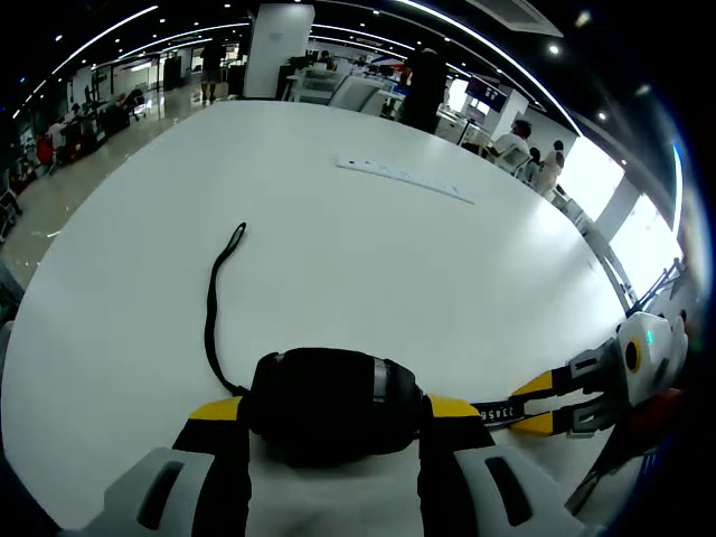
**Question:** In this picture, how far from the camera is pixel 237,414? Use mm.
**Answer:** 81 mm

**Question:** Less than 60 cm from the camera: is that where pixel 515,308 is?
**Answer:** Yes

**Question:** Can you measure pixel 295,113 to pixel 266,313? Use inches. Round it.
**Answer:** 26 in

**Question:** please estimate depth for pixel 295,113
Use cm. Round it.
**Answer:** 57 cm

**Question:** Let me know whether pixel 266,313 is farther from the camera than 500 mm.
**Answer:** No

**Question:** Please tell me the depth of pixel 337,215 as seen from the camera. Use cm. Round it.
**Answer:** 29 cm

